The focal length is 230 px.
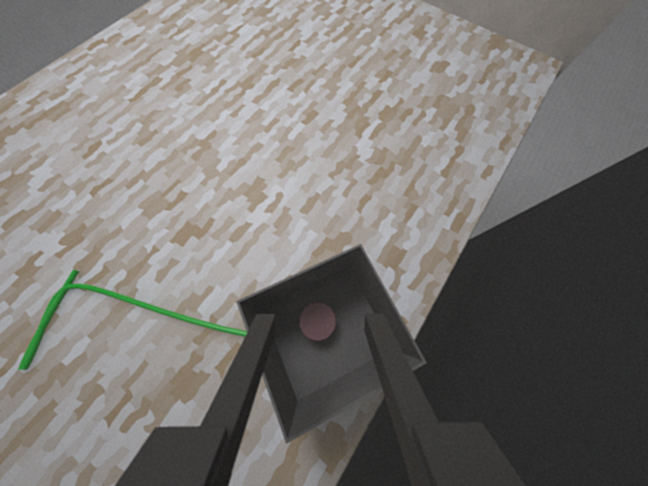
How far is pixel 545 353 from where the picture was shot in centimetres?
37.6

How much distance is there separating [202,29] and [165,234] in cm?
39.7

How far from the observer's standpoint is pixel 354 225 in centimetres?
30.4

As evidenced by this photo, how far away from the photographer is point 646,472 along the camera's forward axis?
218 millimetres

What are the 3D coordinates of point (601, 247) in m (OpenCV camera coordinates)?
(0.486, 0.007, 0.402)

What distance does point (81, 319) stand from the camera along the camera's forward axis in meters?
0.261

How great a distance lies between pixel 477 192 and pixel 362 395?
0.999 ft

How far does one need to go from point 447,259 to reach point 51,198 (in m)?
0.528

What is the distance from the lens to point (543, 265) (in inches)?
19.72

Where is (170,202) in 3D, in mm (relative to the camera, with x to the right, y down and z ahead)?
(-207, -55, 309)

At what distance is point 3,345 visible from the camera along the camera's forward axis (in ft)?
0.825

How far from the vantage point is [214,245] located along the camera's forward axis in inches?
11.48

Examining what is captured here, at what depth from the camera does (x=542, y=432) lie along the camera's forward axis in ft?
1.027

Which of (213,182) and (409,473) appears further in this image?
(213,182)

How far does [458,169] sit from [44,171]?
0.585 m

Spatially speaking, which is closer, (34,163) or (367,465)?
(34,163)

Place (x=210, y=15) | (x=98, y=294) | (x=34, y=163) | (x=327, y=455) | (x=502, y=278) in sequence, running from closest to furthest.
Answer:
1. (x=327, y=455)
2. (x=98, y=294)
3. (x=34, y=163)
4. (x=210, y=15)
5. (x=502, y=278)
